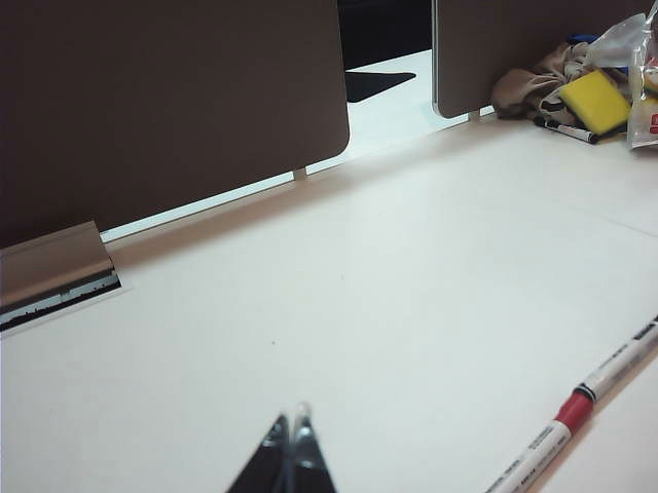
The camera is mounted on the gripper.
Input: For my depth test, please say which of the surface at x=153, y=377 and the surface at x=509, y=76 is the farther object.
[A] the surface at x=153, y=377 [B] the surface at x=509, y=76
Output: B
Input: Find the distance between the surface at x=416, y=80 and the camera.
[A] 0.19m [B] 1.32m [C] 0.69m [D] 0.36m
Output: B
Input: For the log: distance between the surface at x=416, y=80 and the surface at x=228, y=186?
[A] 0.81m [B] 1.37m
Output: A
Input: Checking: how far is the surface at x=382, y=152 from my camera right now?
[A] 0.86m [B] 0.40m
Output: A
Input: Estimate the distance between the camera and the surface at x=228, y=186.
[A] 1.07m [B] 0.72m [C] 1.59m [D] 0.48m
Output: B
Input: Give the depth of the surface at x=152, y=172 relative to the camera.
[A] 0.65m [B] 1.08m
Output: A
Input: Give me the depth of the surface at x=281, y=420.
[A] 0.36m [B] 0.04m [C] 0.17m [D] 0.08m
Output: A
